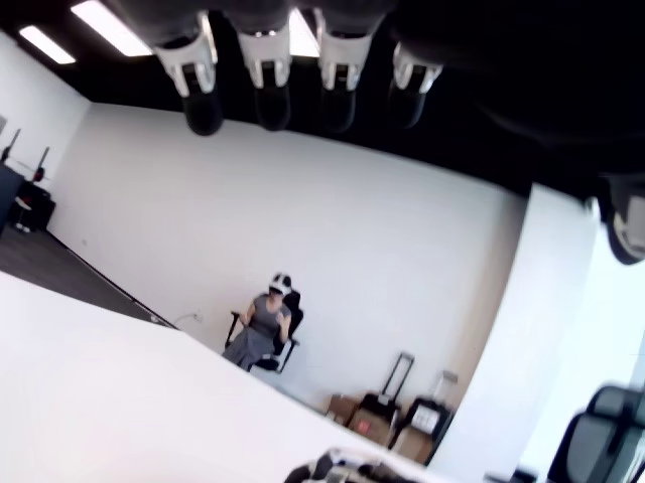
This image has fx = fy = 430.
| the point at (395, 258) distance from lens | 3.67 m |
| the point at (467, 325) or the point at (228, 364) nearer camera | The point at (228, 364) |
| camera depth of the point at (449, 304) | 3.38 m |
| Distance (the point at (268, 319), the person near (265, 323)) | 0.04 m |
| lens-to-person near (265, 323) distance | 3.47 m |
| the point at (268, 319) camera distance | 3.47 m |
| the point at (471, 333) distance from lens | 3.25 m |
